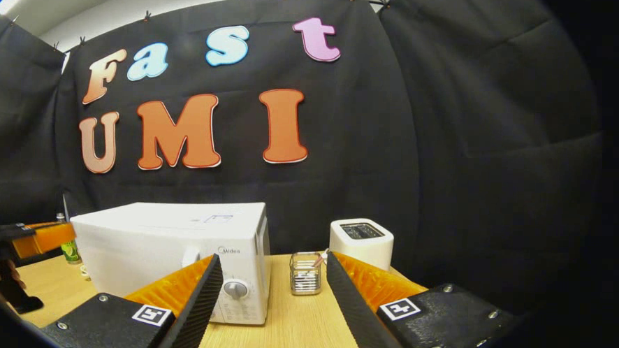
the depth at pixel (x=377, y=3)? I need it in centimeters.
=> 83.8 centimeters.
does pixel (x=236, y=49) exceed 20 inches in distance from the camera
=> Yes.
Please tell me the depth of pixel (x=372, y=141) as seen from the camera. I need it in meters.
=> 0.763 meters.
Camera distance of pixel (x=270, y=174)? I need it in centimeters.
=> 70.6 centimeters.
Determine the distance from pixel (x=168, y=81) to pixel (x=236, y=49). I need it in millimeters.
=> 295 millimeters.
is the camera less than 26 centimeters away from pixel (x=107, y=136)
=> No.
